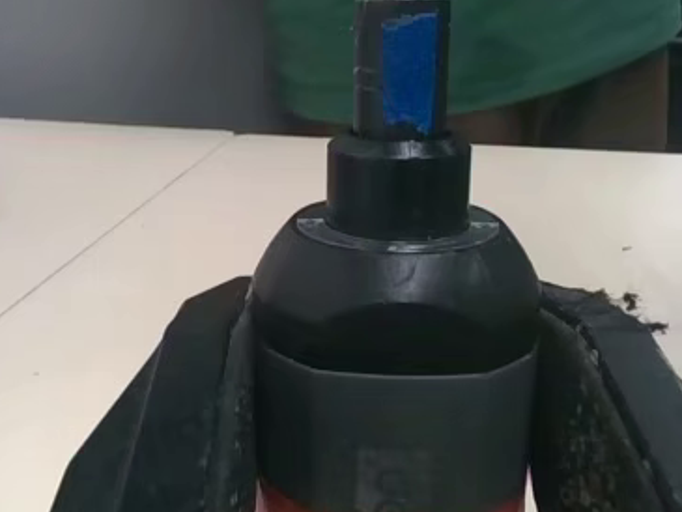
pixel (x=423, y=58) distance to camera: 76 millimetres
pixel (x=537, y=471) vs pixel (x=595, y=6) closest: pixel (x=537, y=471)
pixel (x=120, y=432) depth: 65 millimetres
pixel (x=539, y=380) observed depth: 82 millimetres
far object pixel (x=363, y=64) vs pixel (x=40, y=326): pixel (x=40, y=326)
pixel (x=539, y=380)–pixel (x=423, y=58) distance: 37 millimetres
